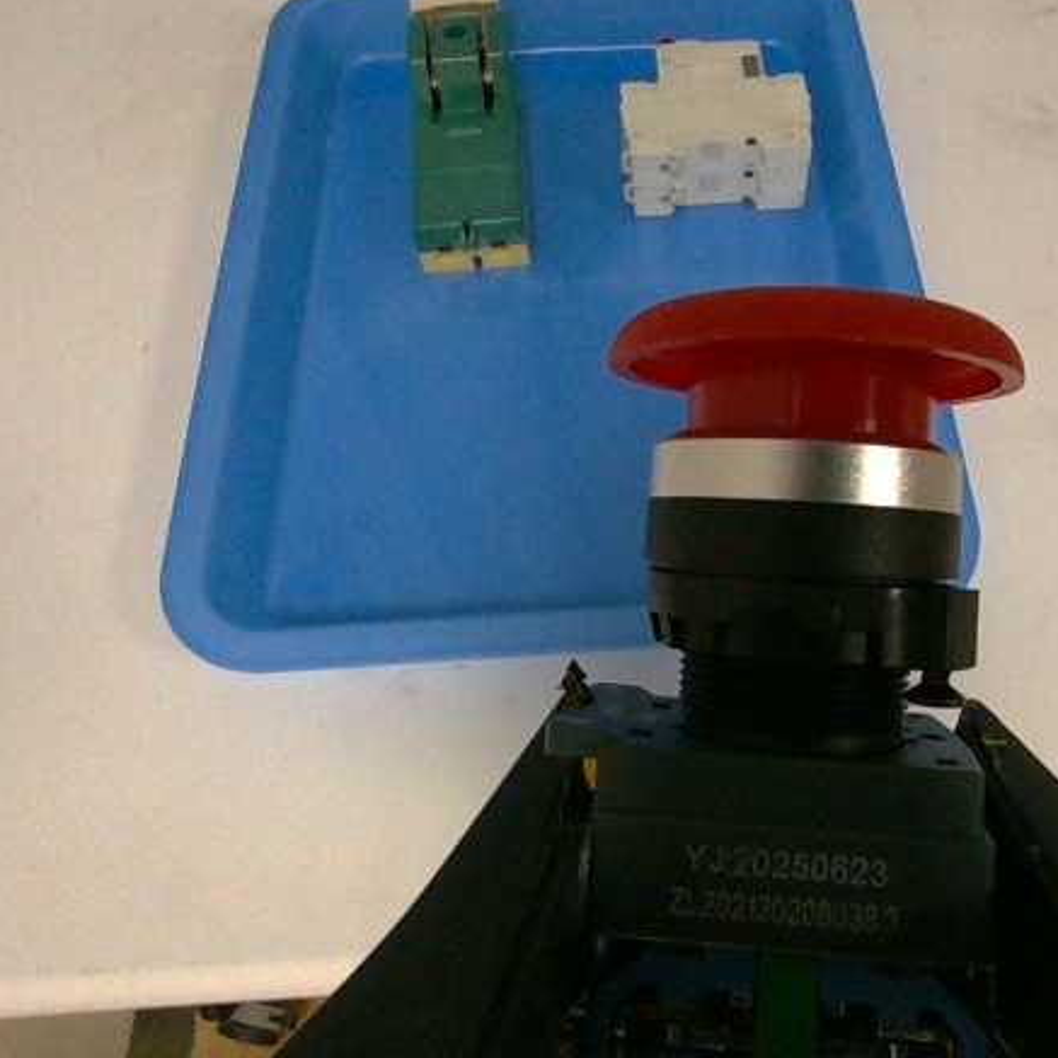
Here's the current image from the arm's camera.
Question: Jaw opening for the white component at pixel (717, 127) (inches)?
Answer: Around 2.9 in

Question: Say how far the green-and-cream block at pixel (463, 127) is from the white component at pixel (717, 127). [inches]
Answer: Around 4.0 in

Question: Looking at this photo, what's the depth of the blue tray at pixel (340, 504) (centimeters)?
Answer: Around 34.5 cm

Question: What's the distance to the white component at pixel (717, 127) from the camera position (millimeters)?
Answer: Around 382 mm

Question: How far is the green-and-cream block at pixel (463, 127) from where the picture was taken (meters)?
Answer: Around 0.389 m

